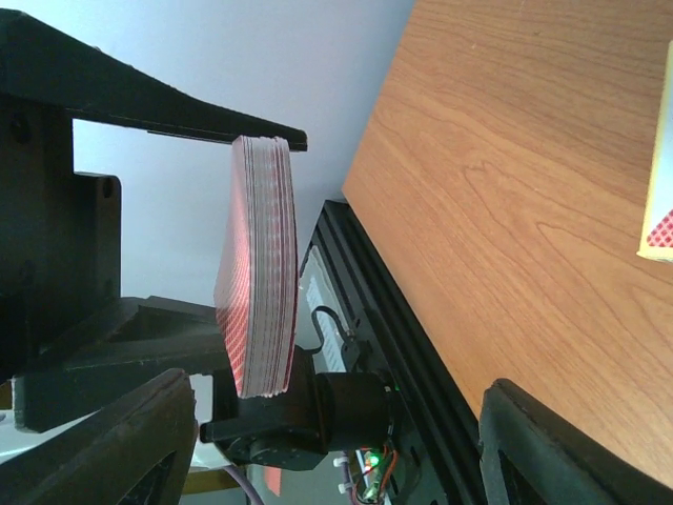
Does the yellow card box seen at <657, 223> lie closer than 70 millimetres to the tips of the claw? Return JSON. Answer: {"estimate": false}
